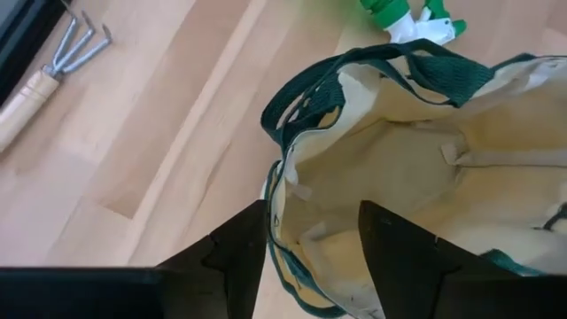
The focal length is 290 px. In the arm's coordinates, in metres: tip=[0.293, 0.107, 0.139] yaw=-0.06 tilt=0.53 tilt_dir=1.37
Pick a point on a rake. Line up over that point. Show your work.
Rake: pixel (54, 61)
Where the gripper would land: (285, 213)
Gap right in the image: about -0.206 m
Gap up in the image: about 0.133 m
Image right, in the arm's axes = (cos(yaw), sin(yaw)) = (cos(-0.06), sin(-0.06)) = (0.998, -0.060)
Image up, in the arm's axes = (-sin(yaw), cos(yaw)) = (0.060, 0.998)
Move = gap right * image right + gap up * image up = -0.206 * (0.998, -0.060) + 0.133 * (0.060, 0.998) = (-0.198, 0.145) m
New position = tip + move = (0.293, 0.107) + (-0.198, 0.145) = (0.095, 0.252) m
Distance to move = sqrt((-0.198)^2 + 0.145^2) = 0.245 m
Lined up to begin with (within 0.02 m)? 0.245 >= 0.02, so no
